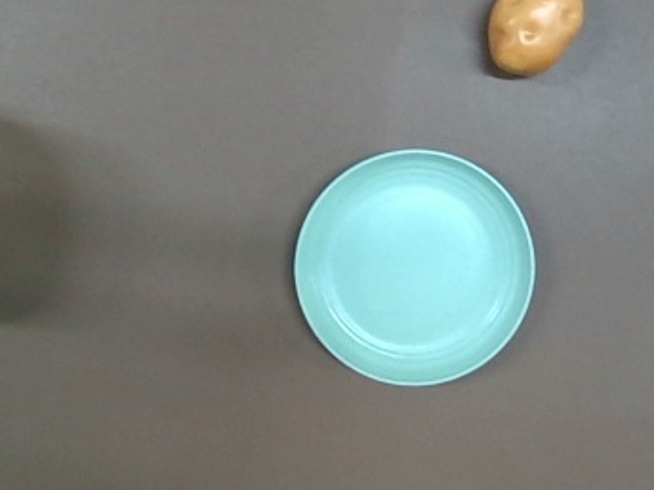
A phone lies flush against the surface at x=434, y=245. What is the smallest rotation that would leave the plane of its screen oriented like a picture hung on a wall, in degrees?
roughly 90 deg
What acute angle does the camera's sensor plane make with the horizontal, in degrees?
roughly 9 deg
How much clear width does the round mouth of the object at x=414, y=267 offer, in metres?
roughly 0.184 m
